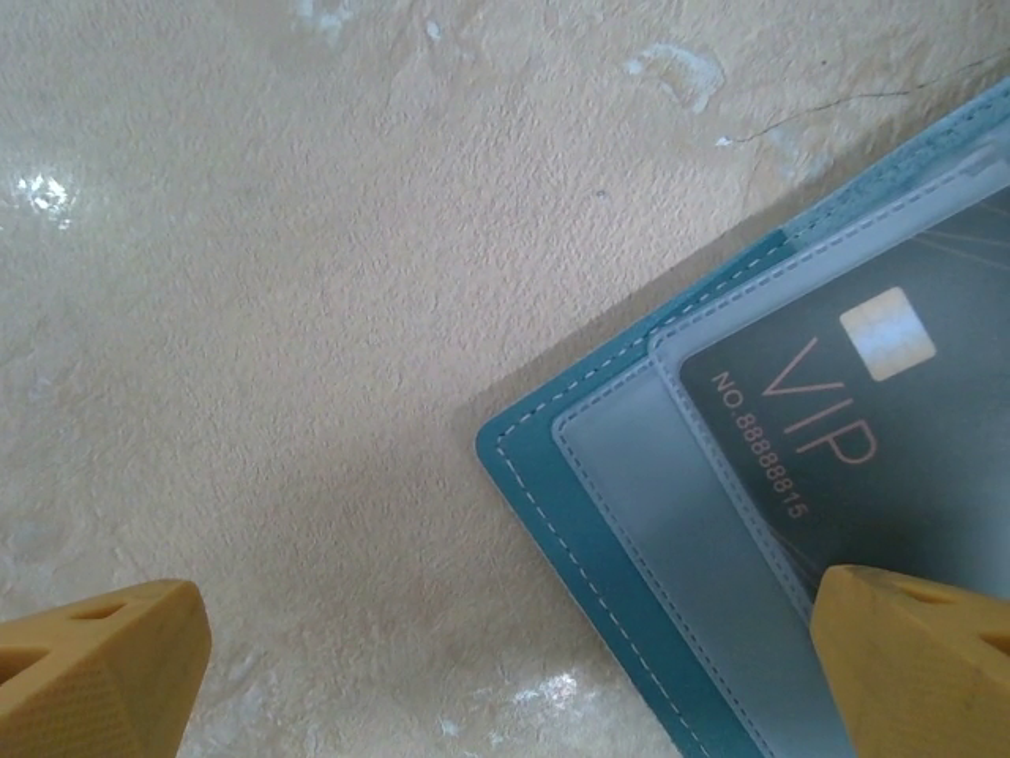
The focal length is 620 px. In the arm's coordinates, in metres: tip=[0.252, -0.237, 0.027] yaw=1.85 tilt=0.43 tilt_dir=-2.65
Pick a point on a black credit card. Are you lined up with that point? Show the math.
Black credit card: at (854, 406)
Spot straight below the gripper: (510, 570)
Gap right in the image: about 0.050 m
Gap up in the image: about 0.030 m
Image right, in the arm's axes = (cos(yaw), sin(yaw)) = (cos(1.85), sin(1.85)) = (-0.276, 0.961)
Image up, in the arm's axes = (-sin(yaw), cos(yaw)) = (-0.961, -0.276)
Move = gap right * image right + gap up * image up = 0.050 * (-0.276, 0.961) + 0.030 * (-0.961, -0.276) = (-0.043, 0.040) m
Target = tip + move = (0.252, -0.237) + (-0.043, 0.040) = (0.209, -0.197) m
Length of the move = sqrt((-0.043)^2 + 0.040^2) = 0.059 m
Lined up (within 0.02 m)? 0.059 >= 0.02, so no
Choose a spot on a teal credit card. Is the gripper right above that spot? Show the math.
Teal credit card: at (805, 417)
Spot straight below the gripper: (510, 570)
Gap right in the image: about 0.045 m
Gap up in the image: about 0.029 m
Image right, in the arm's axes = (cos(yaw), sin(yaw)) = (cos(1.85), sin(1.85)) = (-0.276, 0.961)
Image up, in the arm's axes = (-sin(yaw), cos(yaw)) = (-0.961, -0.276)
Move = gap right * image right + gap up * image up = 0.045 * (-0.276, 0.961) + 0.029 * (-0.961, -0.276) = (-0.040, 0.035) m
Target = tip + move = (0.252, -0.237) + (-0.040, 0.035) = (0.212, -0.202) m
Length of the move = sqrt((-0.040)^2 + 0.035^2) = 0.053 m
Lined up (within 0.02 m)? 0.053 >= 0.02, so no
